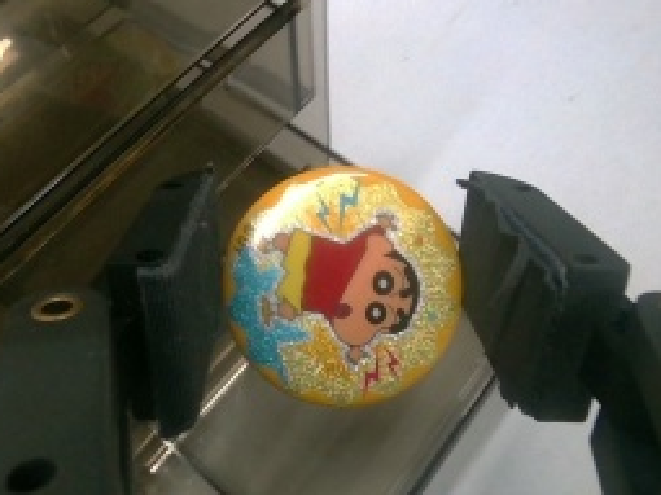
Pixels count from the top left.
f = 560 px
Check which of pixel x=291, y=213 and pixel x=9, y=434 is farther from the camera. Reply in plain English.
Pixel x=291, y=213, it's more distant.

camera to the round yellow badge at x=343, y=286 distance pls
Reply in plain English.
Its depth is about 3.8 inches.

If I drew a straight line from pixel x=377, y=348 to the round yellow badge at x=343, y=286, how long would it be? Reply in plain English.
Estimated: 0.5 inches.

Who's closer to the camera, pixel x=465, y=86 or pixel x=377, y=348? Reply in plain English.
Should be pixel x=377, y=348.

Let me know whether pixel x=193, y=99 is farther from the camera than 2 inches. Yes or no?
yes

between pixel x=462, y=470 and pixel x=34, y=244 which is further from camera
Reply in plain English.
Probably pixel x=462, y=470.

